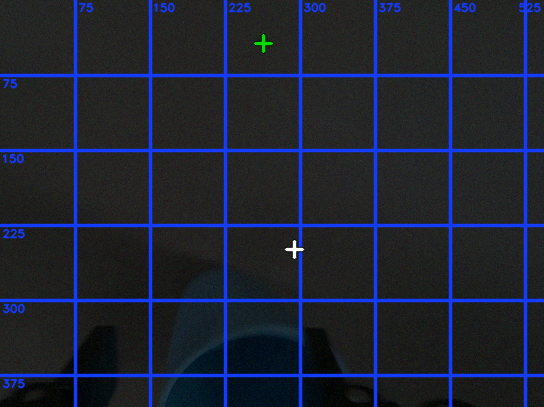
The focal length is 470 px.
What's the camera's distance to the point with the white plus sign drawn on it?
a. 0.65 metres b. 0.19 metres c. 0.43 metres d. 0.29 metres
d. 0.29 metres
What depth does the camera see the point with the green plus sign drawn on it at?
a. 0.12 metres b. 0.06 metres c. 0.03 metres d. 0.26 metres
d. 0.26 metres
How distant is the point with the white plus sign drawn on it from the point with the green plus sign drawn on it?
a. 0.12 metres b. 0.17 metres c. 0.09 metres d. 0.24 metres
a. 0.12 metres
